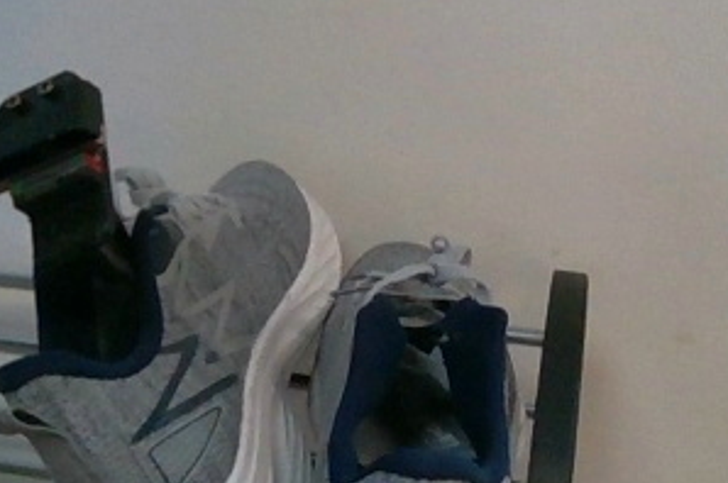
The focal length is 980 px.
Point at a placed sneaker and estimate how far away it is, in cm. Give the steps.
Position in the image: (172, 447)
Edge pixels: (0, 369), (292, 410)
Size in pixels = sqrt((292 - 0)^2 + (410 - 369)^2) = 295 px
Actual size ≈ 10.2 cm
Depth = focal length * actual size / size in pixels = 980 * 10.2 / 295 = 33.9 cm
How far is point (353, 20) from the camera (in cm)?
50.3
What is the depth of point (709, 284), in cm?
54.1
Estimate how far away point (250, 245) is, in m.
0.357
